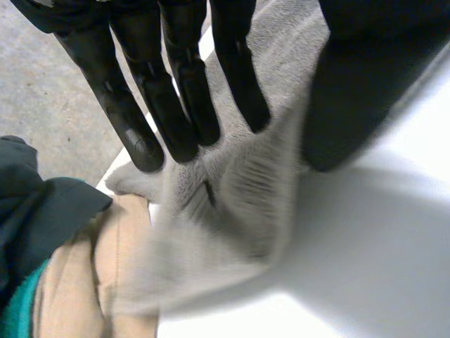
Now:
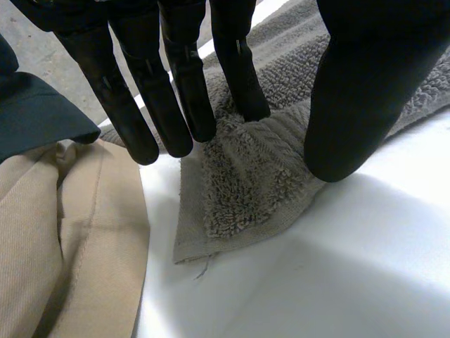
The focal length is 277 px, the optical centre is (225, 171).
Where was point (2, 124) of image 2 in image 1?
[43, 228]
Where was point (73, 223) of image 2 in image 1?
[105, 288]
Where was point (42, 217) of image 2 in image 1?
[84, 293]
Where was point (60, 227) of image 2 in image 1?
[97, 293]
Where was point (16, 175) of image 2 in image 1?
[62, 264]
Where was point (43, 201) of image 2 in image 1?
[83, 279]
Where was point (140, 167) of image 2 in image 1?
[150, 216]
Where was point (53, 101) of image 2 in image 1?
[72, 193]
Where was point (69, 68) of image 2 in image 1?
[84, 109]
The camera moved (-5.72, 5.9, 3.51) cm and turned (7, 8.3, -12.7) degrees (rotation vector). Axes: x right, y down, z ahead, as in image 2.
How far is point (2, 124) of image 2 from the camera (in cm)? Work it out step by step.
In image 1: (43, 228)
Lens distortion: small
With the camera's turn undone = (43, 228) rotated by (-7, -8.3, 12.7) degrees = (-41, 220)
Disparity in y = 220 - 124 = 96 px
Pixels from centre = 220 - 171 = 49 px
Depth = (focal length · move down - pixels from centre · move ahead) / disparity = (277 · 5.9 - 49 · 3.51) / 96 = (1634.3 - 171.99) / 96 = 1462.31 / 96 = 15.2 cm
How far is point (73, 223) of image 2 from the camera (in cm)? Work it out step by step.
In image 1: (105, 288)
Lens distortion: small
With the camera's turn undone = (105, 288) rotated by (-7, -8.3, 12.7) degrees = (14, 303)
Disparity in y = 303 - 223 = 80 px
Pixels from centre = 303 - 171 = 132 px
Depth = (focal length · move down - pixels from centre · move ahead) / disparity = (277 · 5.9 - 132 · 3.51) / 80 = (1634.3 - 463.32) / 80 = 1170.98 / 80 = 14.6 cm
